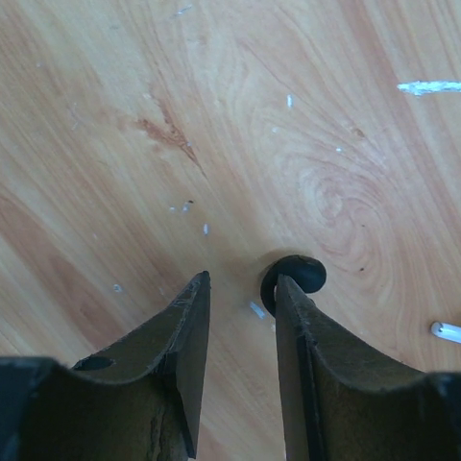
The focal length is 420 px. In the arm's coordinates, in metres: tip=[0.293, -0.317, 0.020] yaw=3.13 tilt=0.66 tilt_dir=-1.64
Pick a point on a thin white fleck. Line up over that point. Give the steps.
Thin white fleck: at (419, 88)
Going straight down, the gripper lands at: (242, 274)
Offset right in the image ≈ 0.063 m
Offset up in the image ≈ 0.069 m
Image right, in the arm's axes = (cos(yaw), sin(yaw)) = (cos(3.13), sin(3.13)) = (-1.000, 0.012)
Image up, in the arm's axes = (-sin(yaw), cos(yaw)) = (-0.012, -1.000)
Move = offset right × image right + offset up × image up = 0.063 × (-1.000, 0.012) + 0.069 × (-0.012, -1.000) = (-0.064, -0.068) m
Target = tip + move = (0.293, -0.317) + (-0.064, -0.068) = (0.229, -0.385) m
Distance to move = √((-0.064)² + (-0.068)²) = 0.093 m
Lined up to begin with (within 0.02 m)? 0.093 ≥ 0.02, so no
